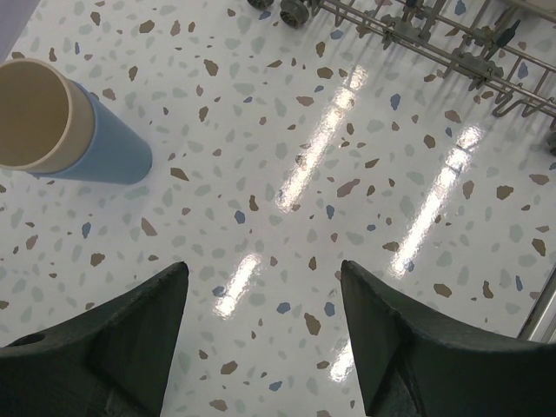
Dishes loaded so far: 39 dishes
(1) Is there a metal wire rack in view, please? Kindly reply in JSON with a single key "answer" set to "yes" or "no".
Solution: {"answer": "yes"}
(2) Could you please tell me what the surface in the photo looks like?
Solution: Glossy, pale speckled terrazzo pattern
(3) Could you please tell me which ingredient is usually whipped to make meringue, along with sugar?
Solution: Egg whites
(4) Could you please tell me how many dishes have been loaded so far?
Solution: So far, 39 dishes have been loaded.
(5) Give me the depth of the surface at (45, 187). Round it.
Solution: 42 cm
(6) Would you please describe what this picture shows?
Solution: Two dark gripper fingers reach over a shiny speckled surface, with a beige and blue cup-like object at the left and part of a metal wire rack at the top right.
